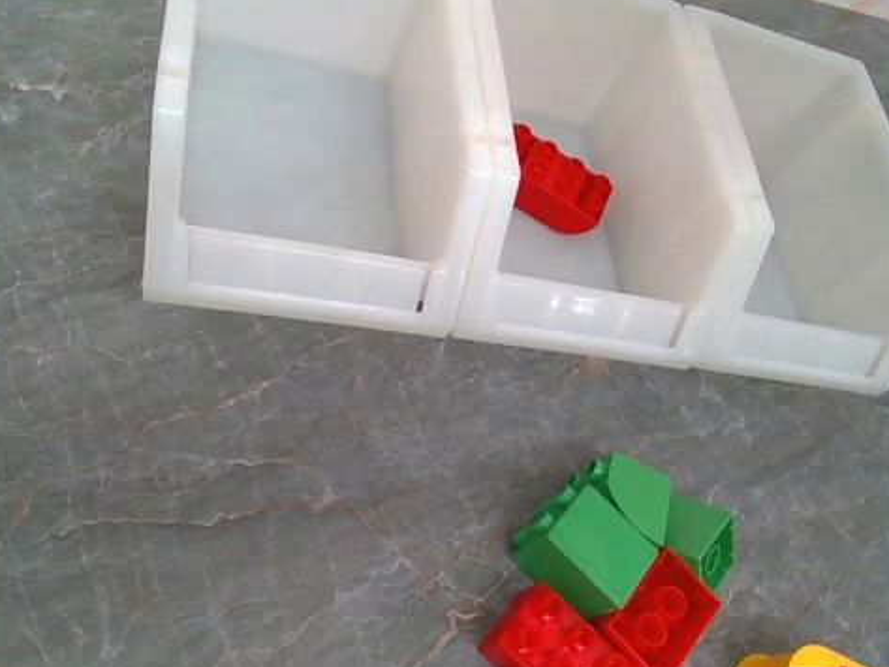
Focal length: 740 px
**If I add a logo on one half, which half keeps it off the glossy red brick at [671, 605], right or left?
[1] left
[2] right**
1

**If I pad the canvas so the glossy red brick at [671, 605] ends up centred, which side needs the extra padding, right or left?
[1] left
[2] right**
2

